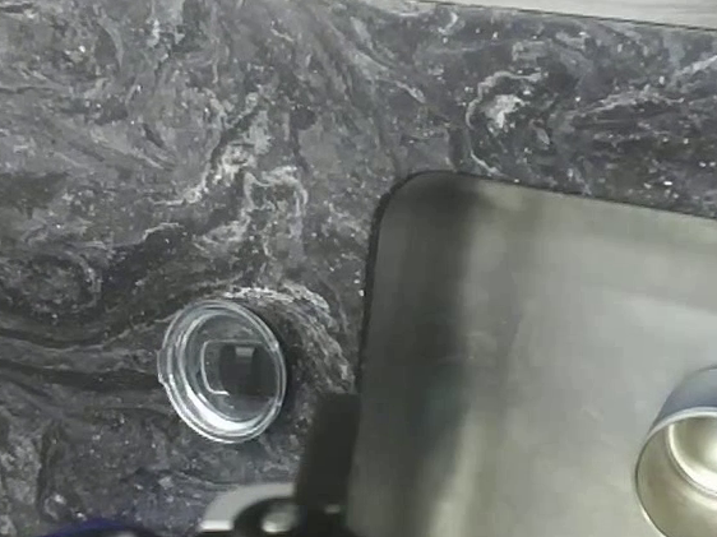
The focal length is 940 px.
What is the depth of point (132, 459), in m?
0.65
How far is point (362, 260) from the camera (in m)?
0.53
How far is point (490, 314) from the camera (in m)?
0.67
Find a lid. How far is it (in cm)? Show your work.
Location: (221, 366)
Edges: (173, 320), (272, 419)
Size in the image = √((272 − 173)² + (419 − 320)²) = 140 px
Physical size ≈ 9.3 cm
Distance from the camera = focal length × physical size / size in the image = 940 × 9.3 / 140 = 62.4 cm
